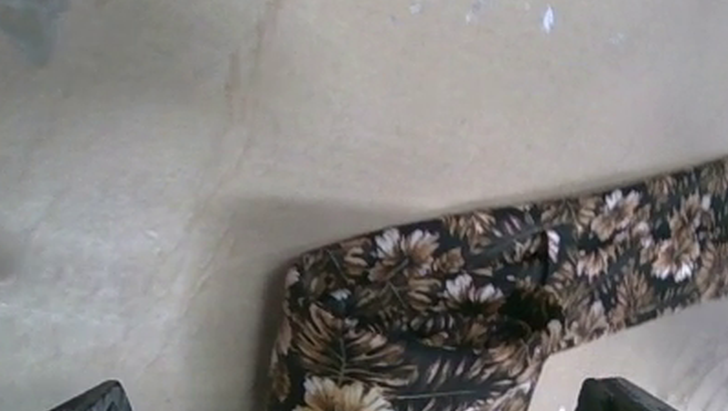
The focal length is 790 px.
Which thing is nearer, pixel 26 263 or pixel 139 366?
pixel 26 263

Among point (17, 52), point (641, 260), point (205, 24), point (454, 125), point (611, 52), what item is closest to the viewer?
point (17, 52)

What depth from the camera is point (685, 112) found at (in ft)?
1.001

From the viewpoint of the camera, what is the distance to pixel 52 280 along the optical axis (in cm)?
17.6

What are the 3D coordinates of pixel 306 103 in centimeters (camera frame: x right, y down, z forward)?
(-1.4, -2.5, 20.1)

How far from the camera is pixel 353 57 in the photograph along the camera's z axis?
8.11 inches

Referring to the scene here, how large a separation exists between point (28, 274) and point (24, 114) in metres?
0.035

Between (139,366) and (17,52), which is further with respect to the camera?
(139,366)

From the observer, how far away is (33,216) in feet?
0.558

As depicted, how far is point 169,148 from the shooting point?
0.184 metres

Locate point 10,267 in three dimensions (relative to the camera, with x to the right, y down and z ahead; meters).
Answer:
(-0.075, 0.013, 0.170)

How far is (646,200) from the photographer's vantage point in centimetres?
29.6

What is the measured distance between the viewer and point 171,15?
0.175 metres

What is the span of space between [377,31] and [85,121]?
78 mm

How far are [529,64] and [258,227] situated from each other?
10.1 cm

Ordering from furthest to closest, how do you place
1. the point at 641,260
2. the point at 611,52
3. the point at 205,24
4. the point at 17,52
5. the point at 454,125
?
the point at 641,260
the point at 611,52
the point at 454,125
the point at 205,24
the point at 17,52

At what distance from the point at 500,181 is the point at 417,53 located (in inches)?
2.25

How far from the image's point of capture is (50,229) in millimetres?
173

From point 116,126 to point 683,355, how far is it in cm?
30.0

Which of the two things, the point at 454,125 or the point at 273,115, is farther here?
the point at 454,125

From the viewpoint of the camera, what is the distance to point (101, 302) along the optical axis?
7.27 inches

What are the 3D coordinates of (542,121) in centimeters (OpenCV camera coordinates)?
(5.9, -2.7, 25.7)

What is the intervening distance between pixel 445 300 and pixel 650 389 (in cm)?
17.7
